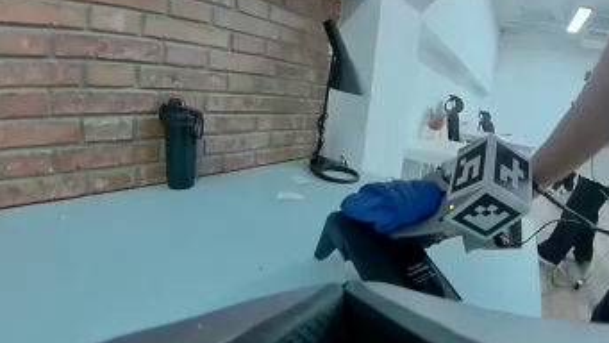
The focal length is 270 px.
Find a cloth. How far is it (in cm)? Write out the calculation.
Pixel: (399, 204)
Endpoints: (392, 183), (392, 231)
Apparent size = 231 − 183 = 48 px
Real size ≈ 6.6 cm
Depth = focal length × real size / apparent size = 270 × 6.6 / 48 = 37.1 cm
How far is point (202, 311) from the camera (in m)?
0.270
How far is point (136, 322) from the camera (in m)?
0.226
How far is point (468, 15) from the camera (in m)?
2.407
